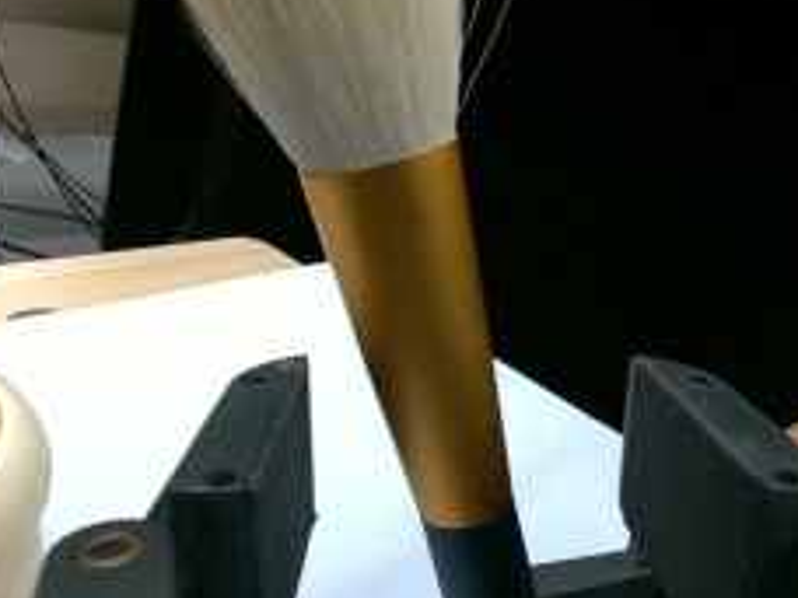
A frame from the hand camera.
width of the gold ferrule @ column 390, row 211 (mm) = 15
